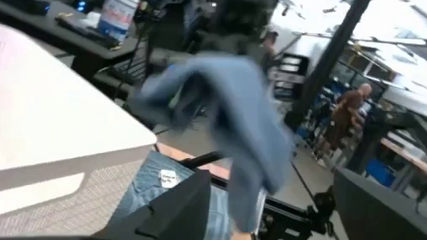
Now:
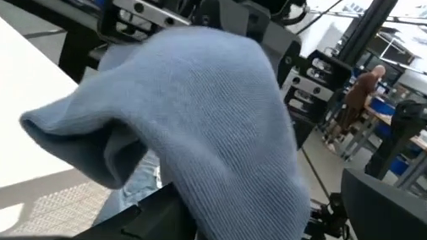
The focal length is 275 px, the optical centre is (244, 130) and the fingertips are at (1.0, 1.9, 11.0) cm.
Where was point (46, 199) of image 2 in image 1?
[96, 172]
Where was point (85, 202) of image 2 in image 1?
[118, 182]
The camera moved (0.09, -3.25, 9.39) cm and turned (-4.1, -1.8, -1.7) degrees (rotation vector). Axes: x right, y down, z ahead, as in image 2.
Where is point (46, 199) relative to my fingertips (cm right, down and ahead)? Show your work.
Same point in image 1: (96, 172)
Lens distortion: small
With the camera's turn undone = (96, 172) rotated by (4.1, 1.8, 1.7) degrees = (107, 147)
Shift in x = 107 - 46 = 61 px
Pixels from centre = 107 - 244 = -137 px
Depth = (focal length * move right - pixels from centre * move ahead) / shift = (275 * 0.09 - (-137) * 9.39) / 61 = (24.75 - (-1286.43)) / 61 = 1311.18 / 61 = 21.5 cm
Right of the camera ~ -15.8 cm
Down from the camera ~ 5.4 cm
Offset = (right, down, depth) - fingertips = (-15.8, 5.4, 21.5) - (1.0, 1.9, 11.0) = (-16.8, 3.5, 10.5) cm
If I closed now, would that point be between the fingertips? no
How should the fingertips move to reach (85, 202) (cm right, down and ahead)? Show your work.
Same point in image 1: (118, 182)
Lens distortion: small
With the camera's turn undone = (118, 182) rotated by (4.1, 1.8, 1.7) degrees = (128, 158)
Shift in y = 158 - 202 = -44 px
Pixels from centre = 158 - 130 = 28 px
Depth = (focal length * move down - pixels from centre * move ahead) / shift = (275 * (-3.25) - 28 * 9.39) / (-44) = (-893.75 - 262.92) / (-44) = -1156.67 / (-44) = 26.3 cm
Right of the camera ~ -15.3 cm
Down from the camera ~ 7.0 cm
Offset = (right, down, depth) - fingertips = (-15.3, 7.0, 26.3) - (1.0, 1.9, 11.0) = (-16.3, 5.1, 15.3) cm
If I closed now, would that point be between the fingertips? no
